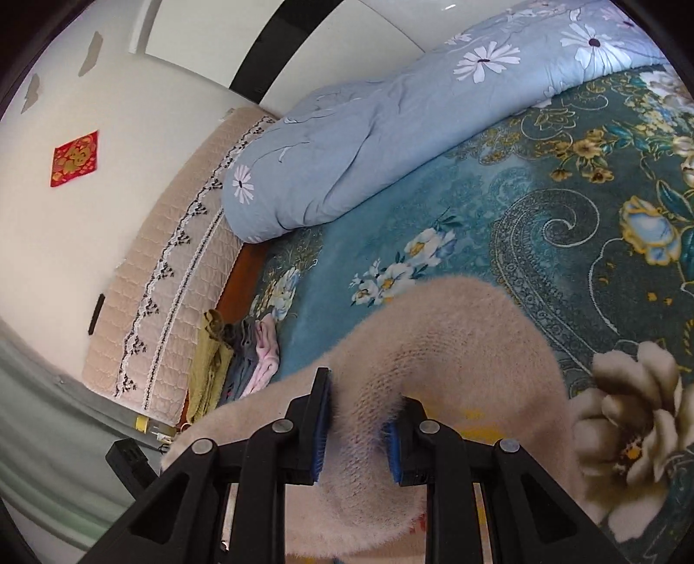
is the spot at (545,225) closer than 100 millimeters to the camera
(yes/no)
No.

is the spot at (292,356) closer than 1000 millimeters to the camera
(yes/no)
Yes.

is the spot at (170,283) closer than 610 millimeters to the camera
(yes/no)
No.

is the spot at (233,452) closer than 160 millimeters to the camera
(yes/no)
Yes.

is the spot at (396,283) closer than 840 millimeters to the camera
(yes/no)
Yes.

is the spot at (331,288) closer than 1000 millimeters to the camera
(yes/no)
Yes.

